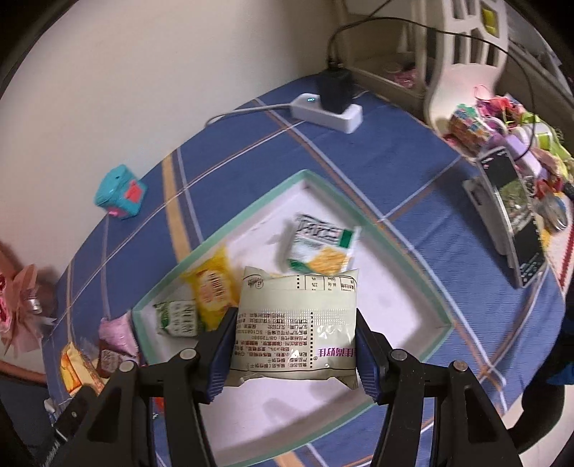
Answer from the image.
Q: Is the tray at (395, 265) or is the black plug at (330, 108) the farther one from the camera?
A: The black plug
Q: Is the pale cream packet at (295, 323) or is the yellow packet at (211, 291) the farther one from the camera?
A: The yellow packet
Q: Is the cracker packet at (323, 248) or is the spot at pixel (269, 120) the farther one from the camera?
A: The spot at pixel (269, 120)
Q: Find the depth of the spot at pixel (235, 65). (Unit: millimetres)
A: Approx. 311 mm
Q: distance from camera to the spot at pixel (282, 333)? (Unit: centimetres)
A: Approx. 8.9 cm
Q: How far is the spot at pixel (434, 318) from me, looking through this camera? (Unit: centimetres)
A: Approx. 16.4 cm
